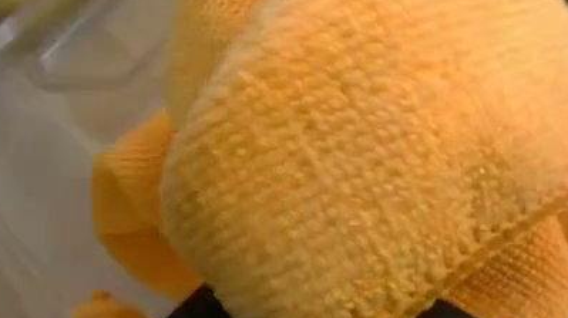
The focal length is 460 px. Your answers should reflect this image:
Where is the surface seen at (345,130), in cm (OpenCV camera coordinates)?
(0.9, -0.4, 6.9)

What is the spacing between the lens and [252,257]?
0.215 feet

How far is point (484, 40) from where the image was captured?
7.5 cm

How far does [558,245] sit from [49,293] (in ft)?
0.60

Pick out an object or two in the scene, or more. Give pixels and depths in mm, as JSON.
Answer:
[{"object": "orange towel", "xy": [394, 168], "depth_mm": 69}]

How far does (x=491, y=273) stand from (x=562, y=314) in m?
0.02

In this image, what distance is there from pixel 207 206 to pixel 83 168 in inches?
5.90

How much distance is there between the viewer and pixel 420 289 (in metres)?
0.07

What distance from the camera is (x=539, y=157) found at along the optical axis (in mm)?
73

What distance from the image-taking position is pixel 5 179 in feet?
0.65

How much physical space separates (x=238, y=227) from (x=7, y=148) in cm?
18.0

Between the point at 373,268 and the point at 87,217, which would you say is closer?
the point at 373,268

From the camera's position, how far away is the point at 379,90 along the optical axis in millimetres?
70

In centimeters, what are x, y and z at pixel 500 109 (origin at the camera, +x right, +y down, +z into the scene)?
(3.3, -0.7, 7.3)

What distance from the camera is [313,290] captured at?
6.4cm

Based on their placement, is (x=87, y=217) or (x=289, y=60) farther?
(x=87, y=217)

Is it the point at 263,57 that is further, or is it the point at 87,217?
the point at 87,217

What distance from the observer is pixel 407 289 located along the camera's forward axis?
0.217 ft
